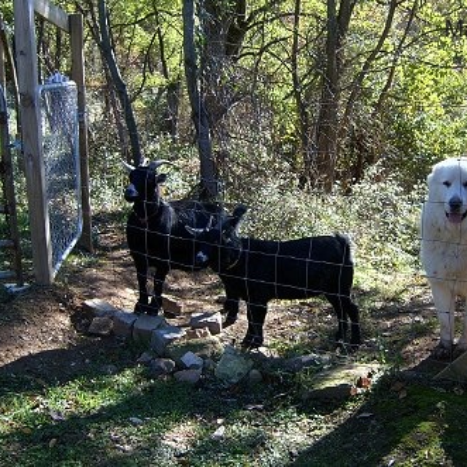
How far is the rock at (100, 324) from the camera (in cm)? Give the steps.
Opposite edges: (88, 327), (113, 327)
Actual size ≈ 22.1 cm
Size in the image = 113 - 88 = 25 px
Focal length ≈ 700 px
Depth = focal length * actual size / size in the image = 700 * 22.1 / 25 = 618.8 cm
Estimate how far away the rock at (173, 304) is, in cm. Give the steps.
Opposite edges: (173, 296), (173, 316)
Actual size ≈ 19.5 cm
Size in the image = 316 - 296 = 20 px
Depth = focal length * actual size / size in the image = 700 * 19.5 / 20 = 682.5 cm
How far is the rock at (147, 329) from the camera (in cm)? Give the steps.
Opposite edges: (133, 325), (167, 325)
Actual size ≈ 29.6 cm
Size in the image = 167 - 133 = 34 px
Depth = focal length * actual size / size in the image = 700 * 29.6 / 34 = 609.4 cm
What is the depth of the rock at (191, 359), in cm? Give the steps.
Opposite edges: (179, 360), (203, 360)
Actual size ≈ 18.6 cm
Size in the image = 203 - 179 = 24 px
Depth = focal length * actual size / size in the image = 700 * 18.6 / 24 = 542.5 cm
